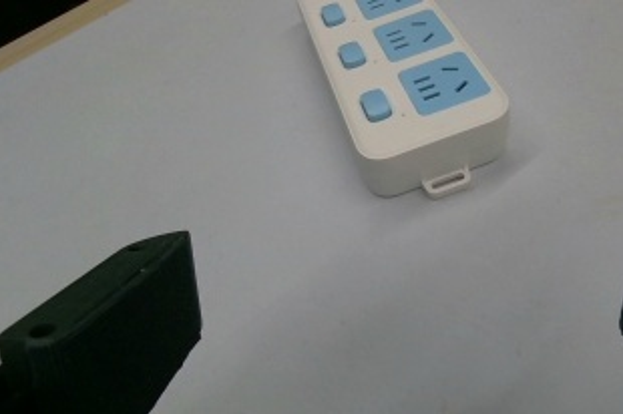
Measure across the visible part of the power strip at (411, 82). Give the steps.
True span ≈ 6.9 cm
Opposite edges: (340, 110), (477, 58)
Apparent span = √((477 - 340)² + (110 - 58)²) = 147 px
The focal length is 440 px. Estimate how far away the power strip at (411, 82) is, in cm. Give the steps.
Distance = focal length × true span / apparent span = 440 × 6.9 / 147 = 20.7 cm
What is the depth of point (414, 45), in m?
0.219
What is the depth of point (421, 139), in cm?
18.5
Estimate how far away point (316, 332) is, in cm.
18.0
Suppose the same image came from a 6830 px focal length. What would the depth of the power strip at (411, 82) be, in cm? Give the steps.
Distance = focal length × true span / apparent span = 6830 × 6.9 / 147 = 320.6 cm
